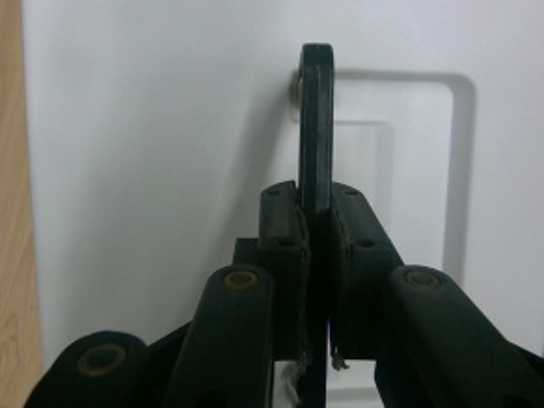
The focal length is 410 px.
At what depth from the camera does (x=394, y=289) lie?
2.78 inches

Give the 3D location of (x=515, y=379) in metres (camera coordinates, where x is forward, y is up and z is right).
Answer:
(0.051, -0.022, 0.031)

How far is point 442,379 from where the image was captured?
52 millimetres

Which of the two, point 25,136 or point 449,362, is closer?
point 449,362

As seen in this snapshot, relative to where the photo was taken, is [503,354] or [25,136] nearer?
[503,354]

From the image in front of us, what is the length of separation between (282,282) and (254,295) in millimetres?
11

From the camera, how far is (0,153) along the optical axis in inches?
13.80

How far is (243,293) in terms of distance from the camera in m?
0.070

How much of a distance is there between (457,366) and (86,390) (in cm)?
4.8

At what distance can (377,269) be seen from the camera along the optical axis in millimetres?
78

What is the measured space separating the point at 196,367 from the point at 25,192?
360 mm

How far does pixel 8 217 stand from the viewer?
0.349 m

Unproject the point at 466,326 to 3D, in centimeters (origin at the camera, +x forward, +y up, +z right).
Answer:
(6.1, -1.8, 2.9)

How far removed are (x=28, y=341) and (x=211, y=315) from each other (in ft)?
1.179

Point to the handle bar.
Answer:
(317,110)

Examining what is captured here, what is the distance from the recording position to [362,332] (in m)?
0.080

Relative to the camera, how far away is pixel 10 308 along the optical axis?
347mm

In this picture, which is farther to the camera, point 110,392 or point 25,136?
point 25,136
